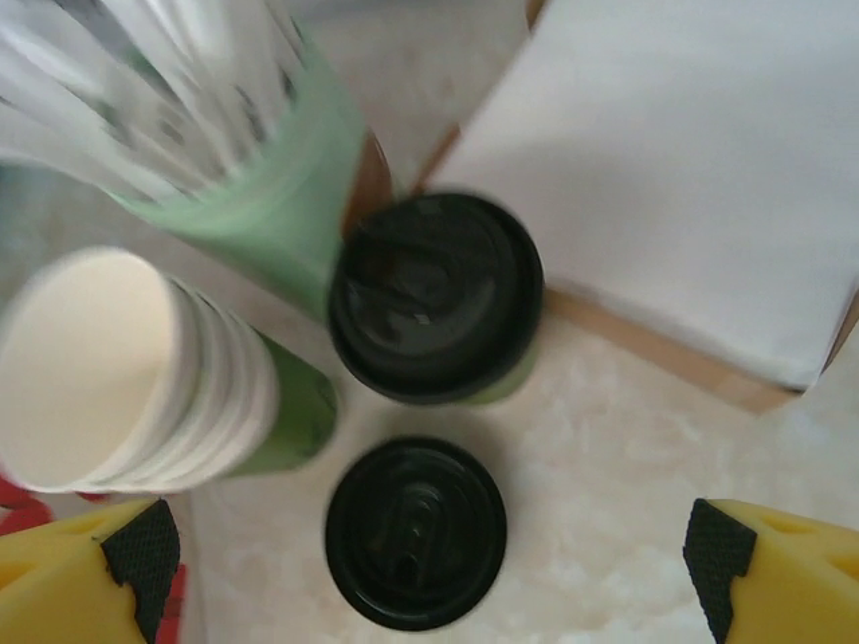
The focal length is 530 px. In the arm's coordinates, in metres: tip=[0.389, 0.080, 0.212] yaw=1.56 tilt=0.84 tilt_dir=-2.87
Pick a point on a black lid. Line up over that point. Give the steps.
Black lid: at (436, 298)
Going straight down, the gripper lands at: (547, 518)
Error right in the image ≈ -0.022 m
Error up in the image ≈ 0.077 m
Image right, in the arm's axes = (cos(yaw), sin(yaw)) = (cos(1.56), sin(1.56)) = (0.011, 1.000)
Image up, in the arm's axes = (-sin(yaw), cos(yaw)) = (-1.000, 0.011)
Move = error right × image right + error up × image up = -0.022 × (0.011, 1.000) + 0.077 × (-1.000, 0.011) = (-0.077, -0.021) m
Target = tip + move = (0.389, 0.080) + (-0.077, -0.021) = (0.312, 0.059) m
Length of the move = √((-0.077)² + (-0.021)²) = 0.080 m
Lined up before moving (within 0.02 m)? 0.080 ≥ 0.02, so no
